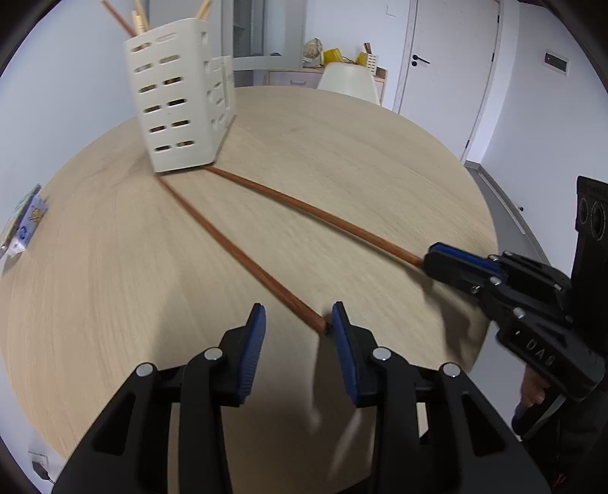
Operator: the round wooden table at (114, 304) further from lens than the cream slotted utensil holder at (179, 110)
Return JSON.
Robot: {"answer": false}
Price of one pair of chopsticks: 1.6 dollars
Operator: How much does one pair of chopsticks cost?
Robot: One pair of chopsticks costs 1.6 dollars.
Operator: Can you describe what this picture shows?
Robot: Black gripper jaws reach over a wooden table where two brown sticks lie near a white slotted container, with another gripper on the right and a white chair and door in the background.
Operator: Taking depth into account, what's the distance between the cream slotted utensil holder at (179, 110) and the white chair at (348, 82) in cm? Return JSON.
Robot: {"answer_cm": 123.6}
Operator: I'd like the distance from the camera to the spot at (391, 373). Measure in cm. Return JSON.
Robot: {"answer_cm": 6.5}
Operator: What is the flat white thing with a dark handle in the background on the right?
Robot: A door
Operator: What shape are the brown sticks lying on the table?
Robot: They are long, thin and straight.
